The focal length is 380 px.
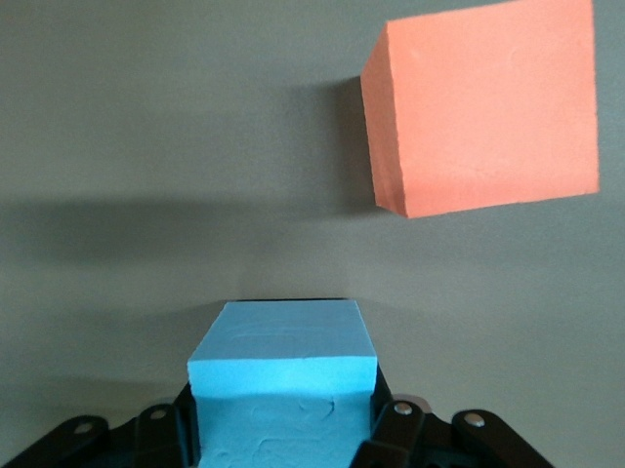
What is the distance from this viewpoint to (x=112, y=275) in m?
0.182

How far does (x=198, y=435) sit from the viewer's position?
0.125 meters

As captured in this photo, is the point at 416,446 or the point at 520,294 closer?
the point at 416,446

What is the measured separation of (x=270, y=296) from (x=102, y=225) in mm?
87

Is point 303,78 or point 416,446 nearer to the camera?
point 416,446

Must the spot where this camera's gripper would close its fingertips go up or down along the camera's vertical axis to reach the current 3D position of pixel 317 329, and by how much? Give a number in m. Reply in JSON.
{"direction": "up", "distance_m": 0.024}

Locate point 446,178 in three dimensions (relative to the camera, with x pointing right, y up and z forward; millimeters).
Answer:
(41, 18, 118)

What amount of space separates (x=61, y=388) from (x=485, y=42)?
239mm

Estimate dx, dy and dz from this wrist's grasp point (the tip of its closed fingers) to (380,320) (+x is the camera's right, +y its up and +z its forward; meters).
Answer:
(0.043, 0.018, 0.024)

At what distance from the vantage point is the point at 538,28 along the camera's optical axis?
11.2cm

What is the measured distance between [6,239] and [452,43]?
20.8 centimetres

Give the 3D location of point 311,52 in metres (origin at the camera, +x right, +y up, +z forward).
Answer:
(-0.002, 0.081, 0.167)

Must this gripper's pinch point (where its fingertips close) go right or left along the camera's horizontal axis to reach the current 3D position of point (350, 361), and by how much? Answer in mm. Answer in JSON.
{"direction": "right", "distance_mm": 22}

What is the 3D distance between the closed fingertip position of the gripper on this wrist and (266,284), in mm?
43

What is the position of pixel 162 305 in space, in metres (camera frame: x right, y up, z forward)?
(-0.075, -0.034, 0.184)

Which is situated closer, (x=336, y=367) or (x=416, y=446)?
(x=416, y=446)

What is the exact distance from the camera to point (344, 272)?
0.600 ft

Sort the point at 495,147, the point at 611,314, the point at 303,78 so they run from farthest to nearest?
the point at 611,314
the point at 303,78
the point at 495,147

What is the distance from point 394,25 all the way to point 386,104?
2.4 cm

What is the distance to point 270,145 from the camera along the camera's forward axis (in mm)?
173

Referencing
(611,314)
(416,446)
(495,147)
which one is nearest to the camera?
(416,446)

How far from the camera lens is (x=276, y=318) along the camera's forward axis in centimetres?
15.6

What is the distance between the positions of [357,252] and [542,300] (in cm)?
9.6

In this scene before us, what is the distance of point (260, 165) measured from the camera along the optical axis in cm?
17.4

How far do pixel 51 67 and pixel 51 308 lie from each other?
11.3 cm

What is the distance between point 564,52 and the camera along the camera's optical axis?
0.113 m

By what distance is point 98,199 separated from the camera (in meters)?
0.176
